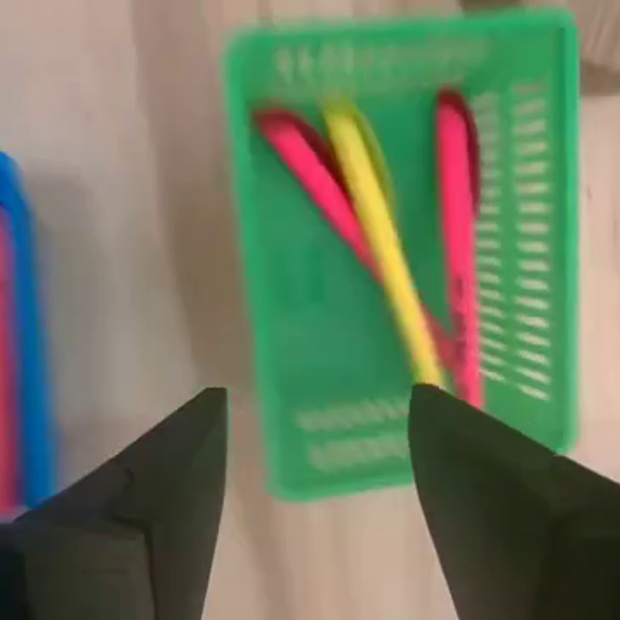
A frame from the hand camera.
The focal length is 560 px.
Operator: Quick one: down or up in the image to get the gripper lined up with the yellow marker at 364,174?
Robot: Up
Operator: Is the yellow marker at 364,174 over to the left of my hand?
Robot: No
